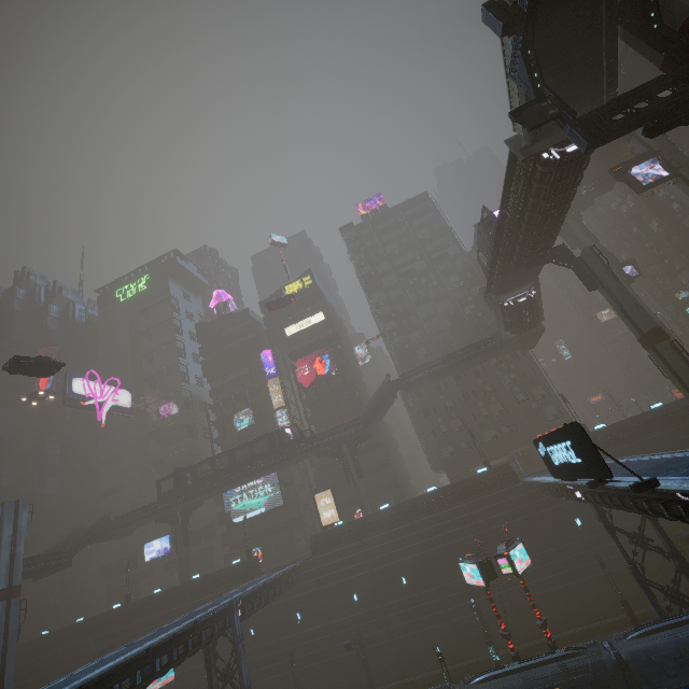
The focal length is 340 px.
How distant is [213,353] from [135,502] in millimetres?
30978

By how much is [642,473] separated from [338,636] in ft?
111

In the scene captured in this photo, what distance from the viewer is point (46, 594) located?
204ft

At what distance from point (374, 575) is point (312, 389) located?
1067 inches

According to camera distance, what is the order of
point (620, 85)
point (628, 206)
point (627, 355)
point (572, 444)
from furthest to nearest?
point (627, 355)
point (628, 206)
point (620, 85)
point (572, 444)

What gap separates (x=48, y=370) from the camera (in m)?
27.5

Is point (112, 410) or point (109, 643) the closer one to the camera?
point (109, 643)

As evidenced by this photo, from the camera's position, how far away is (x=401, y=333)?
5503 centimetres

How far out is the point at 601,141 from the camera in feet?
49.2

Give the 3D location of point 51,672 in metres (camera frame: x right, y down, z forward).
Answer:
(-35.95, 40.17, 42.22)

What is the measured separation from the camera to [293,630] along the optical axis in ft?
120

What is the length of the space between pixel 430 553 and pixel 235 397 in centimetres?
3954

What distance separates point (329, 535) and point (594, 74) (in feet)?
145

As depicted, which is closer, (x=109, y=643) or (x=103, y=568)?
(x=109, y=643)

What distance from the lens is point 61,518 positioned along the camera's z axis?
67812 mm

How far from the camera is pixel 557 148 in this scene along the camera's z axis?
20.3m

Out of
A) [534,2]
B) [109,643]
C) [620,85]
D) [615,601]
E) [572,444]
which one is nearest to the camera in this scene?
[572,444]

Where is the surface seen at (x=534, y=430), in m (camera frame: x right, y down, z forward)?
(24.84, 11.19, 45.03)

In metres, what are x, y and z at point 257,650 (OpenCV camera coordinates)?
(-9.21, 32.56, 36.62)

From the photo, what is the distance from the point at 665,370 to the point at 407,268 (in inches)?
1593

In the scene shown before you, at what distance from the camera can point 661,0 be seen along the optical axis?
15539mm

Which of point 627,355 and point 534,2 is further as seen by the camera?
point 627,355

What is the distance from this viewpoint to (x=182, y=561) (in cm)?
4553
